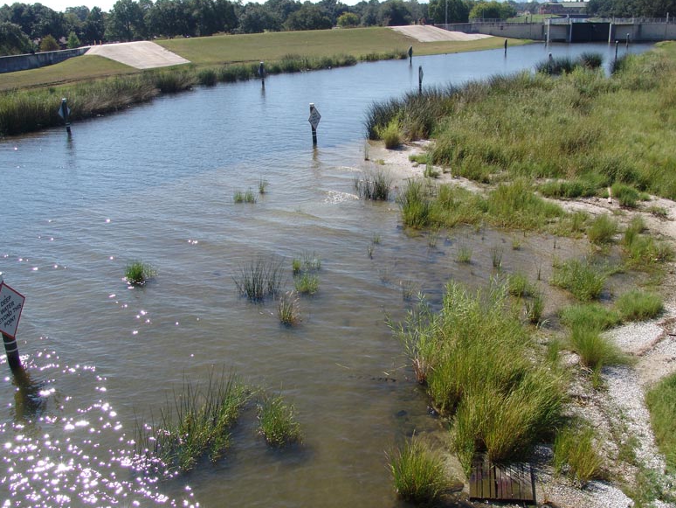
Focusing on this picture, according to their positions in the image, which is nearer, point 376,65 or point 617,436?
point 617,436

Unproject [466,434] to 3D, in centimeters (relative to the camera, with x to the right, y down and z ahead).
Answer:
(134, 187, 595)

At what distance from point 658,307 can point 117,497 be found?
7.73 m

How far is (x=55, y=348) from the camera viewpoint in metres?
8.34

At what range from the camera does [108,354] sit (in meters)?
8.13

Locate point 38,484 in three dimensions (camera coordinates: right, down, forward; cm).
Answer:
(-299, 231, 590)

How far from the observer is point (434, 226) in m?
12.9

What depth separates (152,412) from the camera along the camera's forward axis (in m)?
6.83

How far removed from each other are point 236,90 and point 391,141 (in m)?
23.9

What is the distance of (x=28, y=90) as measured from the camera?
3573cm

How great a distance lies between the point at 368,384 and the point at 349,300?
95.2 inches

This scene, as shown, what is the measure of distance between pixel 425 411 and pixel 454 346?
85 cm

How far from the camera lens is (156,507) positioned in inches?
217

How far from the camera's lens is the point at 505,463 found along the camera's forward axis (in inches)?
226

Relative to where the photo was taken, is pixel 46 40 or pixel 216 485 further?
pixel 46 40

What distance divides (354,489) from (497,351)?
2.34 metres

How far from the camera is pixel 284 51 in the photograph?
70.0 meters

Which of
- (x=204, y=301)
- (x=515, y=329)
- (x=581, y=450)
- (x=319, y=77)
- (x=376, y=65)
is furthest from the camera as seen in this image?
(x=376, y=65)

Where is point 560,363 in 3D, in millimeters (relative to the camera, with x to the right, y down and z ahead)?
(2773, 1361, 7085)

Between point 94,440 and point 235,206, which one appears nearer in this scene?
point 94,440

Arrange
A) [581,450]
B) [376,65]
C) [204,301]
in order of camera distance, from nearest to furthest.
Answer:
[581,450] < [204,301] < [376,65]

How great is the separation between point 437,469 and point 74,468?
3.73 meters

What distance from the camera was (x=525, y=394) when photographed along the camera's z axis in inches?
242
